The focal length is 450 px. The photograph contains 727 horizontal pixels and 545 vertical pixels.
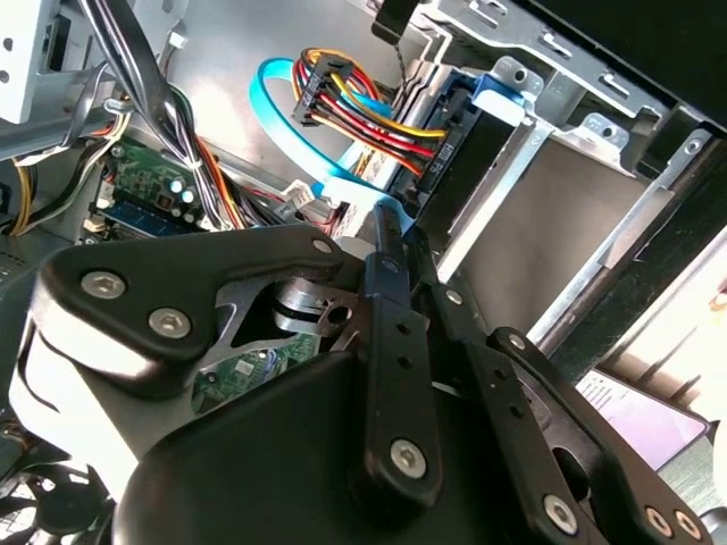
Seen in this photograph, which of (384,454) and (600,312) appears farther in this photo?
(600,312)

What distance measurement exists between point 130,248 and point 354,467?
0.179 ft

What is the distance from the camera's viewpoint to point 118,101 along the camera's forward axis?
0.249m

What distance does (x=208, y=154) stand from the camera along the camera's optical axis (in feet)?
0.799

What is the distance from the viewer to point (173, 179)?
29.8 centimetres

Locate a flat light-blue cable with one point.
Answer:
(301, 148)

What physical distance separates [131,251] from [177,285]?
0.036 ft

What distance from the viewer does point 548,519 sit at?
2.52 inches

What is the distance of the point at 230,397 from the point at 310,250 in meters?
0.313

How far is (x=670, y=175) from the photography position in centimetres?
14.4

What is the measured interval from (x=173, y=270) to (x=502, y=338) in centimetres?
8.1

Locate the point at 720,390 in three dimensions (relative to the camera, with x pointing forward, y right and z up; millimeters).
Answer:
(389, 314, -105)

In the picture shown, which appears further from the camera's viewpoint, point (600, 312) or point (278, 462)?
point (600, 312)

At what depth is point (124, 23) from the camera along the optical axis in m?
0.166

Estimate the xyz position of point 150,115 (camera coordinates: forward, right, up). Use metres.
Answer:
(0.208, -0.099, 0.072)

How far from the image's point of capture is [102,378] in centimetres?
6.8

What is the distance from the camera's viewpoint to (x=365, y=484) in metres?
0.061

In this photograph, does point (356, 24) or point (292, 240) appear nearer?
point (292, 240)
